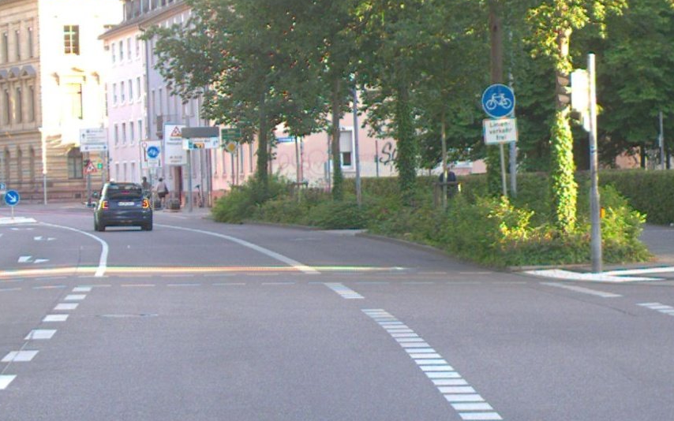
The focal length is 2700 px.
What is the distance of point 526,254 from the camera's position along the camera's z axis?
44.9 metres

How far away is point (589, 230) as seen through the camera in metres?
44.1

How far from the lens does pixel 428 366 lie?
71.8ft

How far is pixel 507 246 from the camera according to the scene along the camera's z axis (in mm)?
47236

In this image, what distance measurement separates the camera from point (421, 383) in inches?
800

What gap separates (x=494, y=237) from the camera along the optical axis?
1859 inches

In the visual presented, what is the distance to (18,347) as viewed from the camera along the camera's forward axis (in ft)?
81.6
